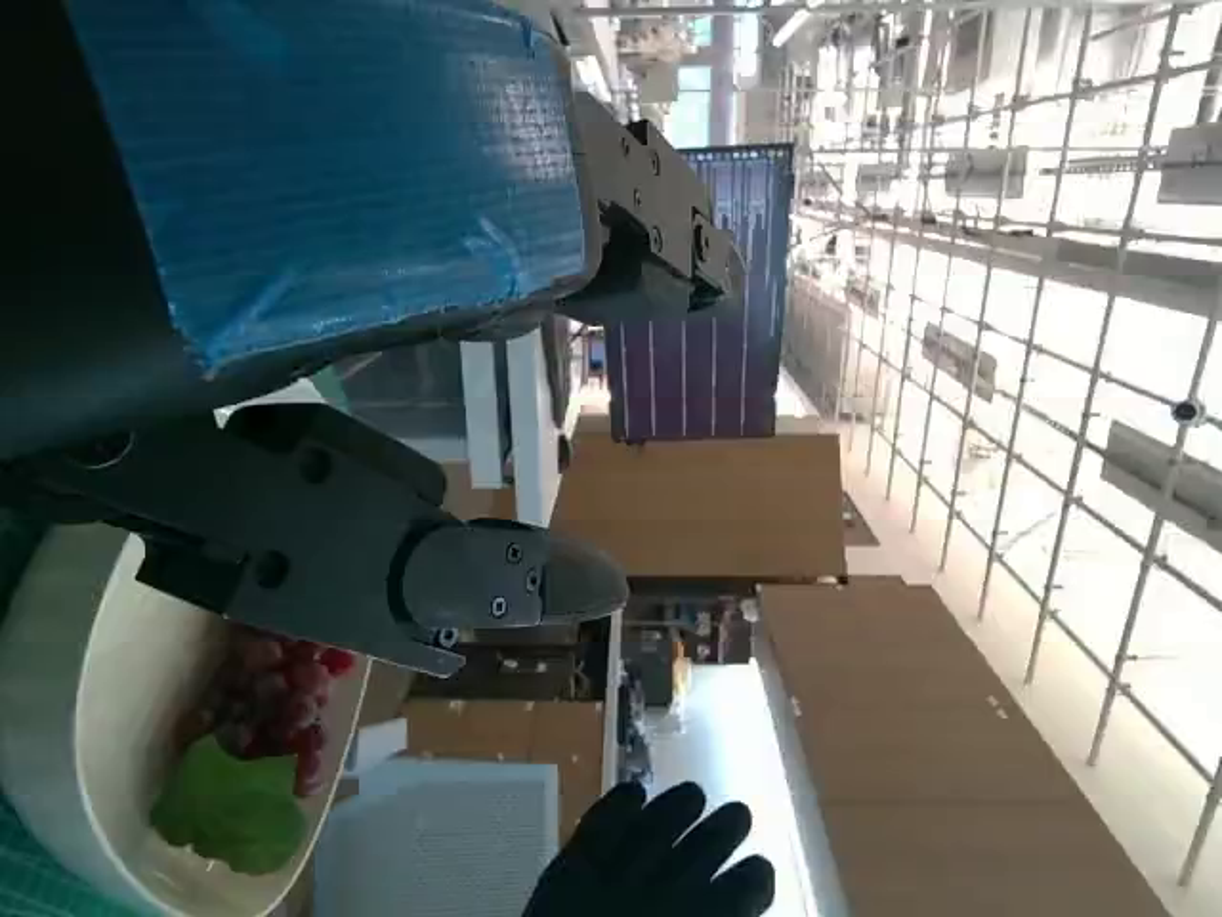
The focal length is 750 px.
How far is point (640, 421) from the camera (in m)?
1.67
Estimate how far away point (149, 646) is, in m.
0.35
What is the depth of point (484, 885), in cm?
114.0
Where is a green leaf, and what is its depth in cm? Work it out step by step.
Pixel: (231, 807)
Edge pixels: (172, 776), (304, 831)
Size in the image = √((304 - 172)² + (831 - 776)²) = 143 px
Actual size ≈ 6.9 cm
Distance = focal length × actual size / size in the image = 750 × 6.9 / 143 = 36.2 cm
